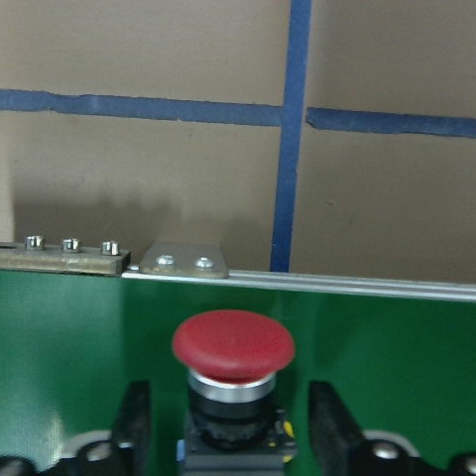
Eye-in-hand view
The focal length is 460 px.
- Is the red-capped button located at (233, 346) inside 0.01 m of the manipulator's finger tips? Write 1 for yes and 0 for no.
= 0
